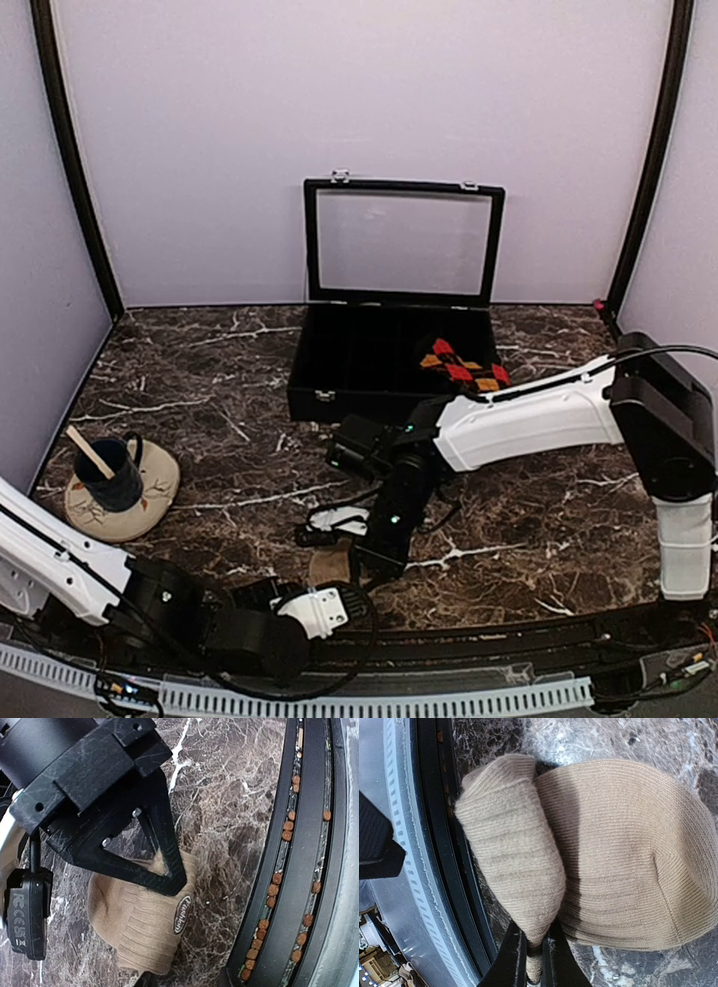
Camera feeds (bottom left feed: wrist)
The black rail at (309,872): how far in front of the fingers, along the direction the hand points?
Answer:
2.1 in
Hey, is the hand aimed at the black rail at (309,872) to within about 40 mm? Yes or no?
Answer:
No
